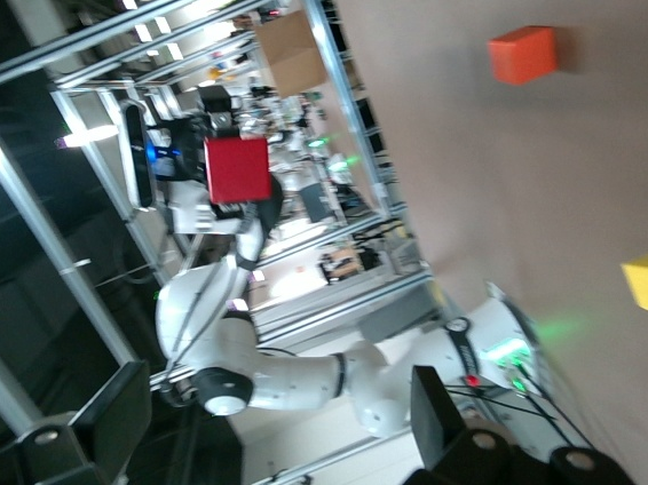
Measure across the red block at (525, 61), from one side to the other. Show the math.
True size ≈ 6.1 cm
Edge pixels: (519, 29), (529, 81)
Size in pixels = √((529 - 519)² + (81 - 29)²) = 53 px
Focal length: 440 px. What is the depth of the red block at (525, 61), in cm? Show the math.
Depth = focal length × true size / size in pixels = 440 × 6.1 / 53 = 50.6 cm
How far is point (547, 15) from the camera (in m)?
0.48
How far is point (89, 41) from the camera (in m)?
1.40
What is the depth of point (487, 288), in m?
1.07
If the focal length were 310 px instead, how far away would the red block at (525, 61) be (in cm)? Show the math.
Depth = focal length × true size / size in pixels = 310 × 6.1 / 53 = 35.7 cm
